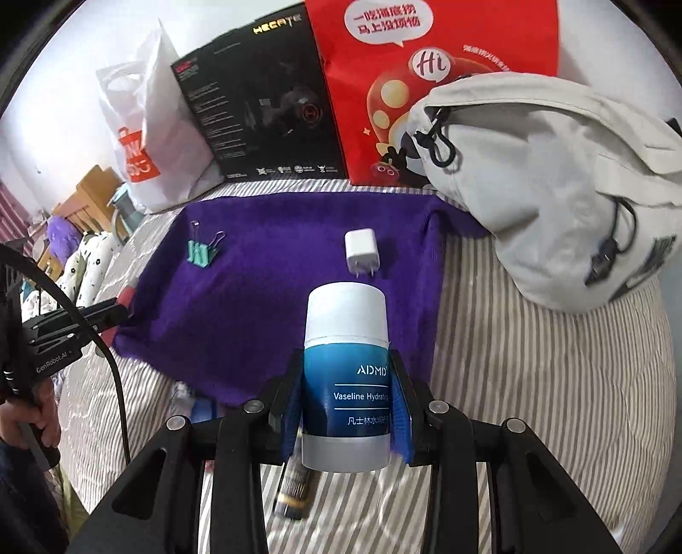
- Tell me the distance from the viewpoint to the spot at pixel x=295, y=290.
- Approximately 23.9 cm.
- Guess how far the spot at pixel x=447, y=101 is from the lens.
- Approximately 13.3 cm.
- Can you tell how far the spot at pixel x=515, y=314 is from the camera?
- Approximately 19.3 cm.
